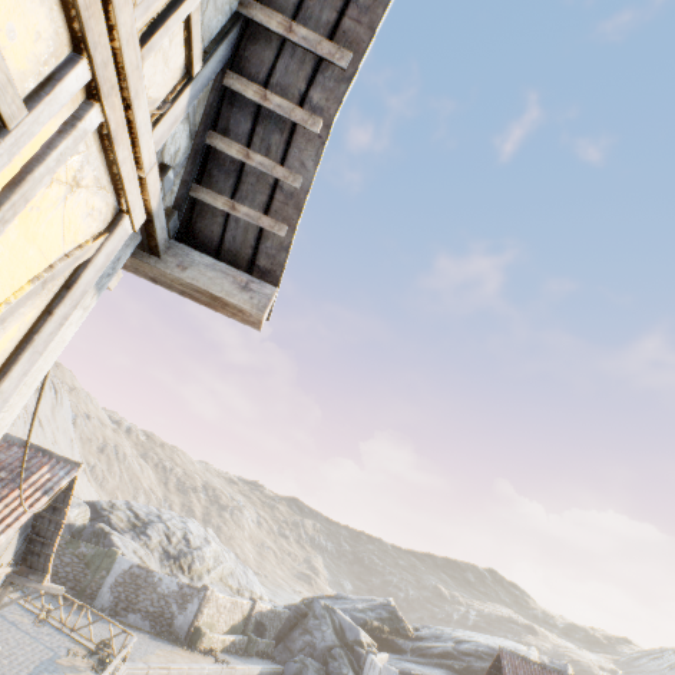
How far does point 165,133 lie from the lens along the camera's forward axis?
254 centimetres

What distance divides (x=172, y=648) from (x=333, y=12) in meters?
28.9

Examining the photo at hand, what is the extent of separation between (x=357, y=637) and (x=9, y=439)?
96.4ft

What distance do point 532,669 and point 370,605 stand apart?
832 inches

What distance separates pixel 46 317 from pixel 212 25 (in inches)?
72.2

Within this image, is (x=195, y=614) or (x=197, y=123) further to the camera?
(x=195, y=614)

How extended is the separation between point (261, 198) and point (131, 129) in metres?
1.10

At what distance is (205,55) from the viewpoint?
2.69m

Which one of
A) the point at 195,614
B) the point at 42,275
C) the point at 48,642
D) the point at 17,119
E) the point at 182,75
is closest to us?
the point at 17,119

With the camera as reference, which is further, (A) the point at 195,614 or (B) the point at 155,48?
(A) the point at 195,614

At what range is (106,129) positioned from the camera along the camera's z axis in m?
2.08

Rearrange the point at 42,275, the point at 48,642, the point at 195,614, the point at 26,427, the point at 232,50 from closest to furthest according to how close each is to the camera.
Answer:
the point at 42,275
the point at 232,50
the point at 48,642
the point at 195,614
the point at 26,427

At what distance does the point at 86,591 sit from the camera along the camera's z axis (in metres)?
24.8

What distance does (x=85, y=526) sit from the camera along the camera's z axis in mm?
30877

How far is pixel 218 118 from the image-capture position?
3091 millimetres

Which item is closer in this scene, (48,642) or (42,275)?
(42,275)

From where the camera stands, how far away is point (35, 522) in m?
11.7

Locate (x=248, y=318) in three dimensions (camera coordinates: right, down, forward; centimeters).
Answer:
(-63, -11, 324)

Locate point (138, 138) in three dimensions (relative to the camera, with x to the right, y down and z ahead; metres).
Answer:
(-0.95, -0.93, 2.25)

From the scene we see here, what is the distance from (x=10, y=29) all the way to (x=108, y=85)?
18.6 inches

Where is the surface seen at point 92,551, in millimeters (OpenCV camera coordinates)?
(-14361, 12611, 25818)

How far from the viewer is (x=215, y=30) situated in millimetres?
2744

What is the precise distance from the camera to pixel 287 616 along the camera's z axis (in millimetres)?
33331
